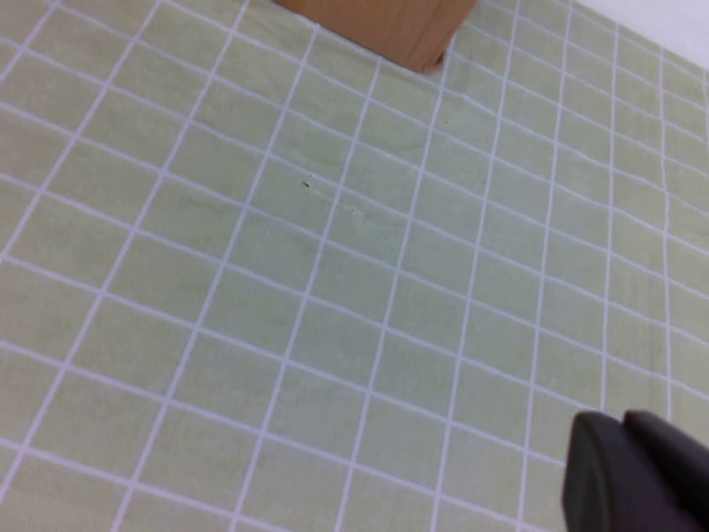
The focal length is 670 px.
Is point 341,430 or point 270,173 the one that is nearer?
point 341,430

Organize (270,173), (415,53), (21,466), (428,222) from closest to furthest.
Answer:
(21,466)
(270,173)
(428,222)
(415,53)

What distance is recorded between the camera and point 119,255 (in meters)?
0.35

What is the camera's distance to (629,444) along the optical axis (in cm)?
10.1

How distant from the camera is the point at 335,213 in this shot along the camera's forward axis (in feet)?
1.37

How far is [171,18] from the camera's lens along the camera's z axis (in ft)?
1.43

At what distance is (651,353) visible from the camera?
46.1cm

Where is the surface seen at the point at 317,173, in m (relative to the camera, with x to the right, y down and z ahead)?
(-0.022, -0.068, 0.425)

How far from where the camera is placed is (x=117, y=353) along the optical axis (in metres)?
0.33

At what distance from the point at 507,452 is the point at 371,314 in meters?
0.11

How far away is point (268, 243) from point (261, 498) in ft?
0.47

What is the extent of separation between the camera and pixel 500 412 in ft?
1.30

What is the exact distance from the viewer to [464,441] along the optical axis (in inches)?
14.99

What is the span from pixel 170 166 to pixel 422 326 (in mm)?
175

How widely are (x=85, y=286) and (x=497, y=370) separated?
0.24 metres

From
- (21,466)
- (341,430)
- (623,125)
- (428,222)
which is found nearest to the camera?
(21,466)

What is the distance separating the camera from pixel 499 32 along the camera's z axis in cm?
55.6

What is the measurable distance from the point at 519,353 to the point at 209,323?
0.631 ft

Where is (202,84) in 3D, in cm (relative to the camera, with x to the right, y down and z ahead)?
(-9.4, -12.3, 42.2)

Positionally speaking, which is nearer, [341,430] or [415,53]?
[341,430]

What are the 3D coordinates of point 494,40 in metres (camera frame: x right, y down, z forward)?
(0.115, -0.196, 0.549)

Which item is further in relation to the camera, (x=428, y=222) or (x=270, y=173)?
(x=428, y=222)

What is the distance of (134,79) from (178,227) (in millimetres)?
103
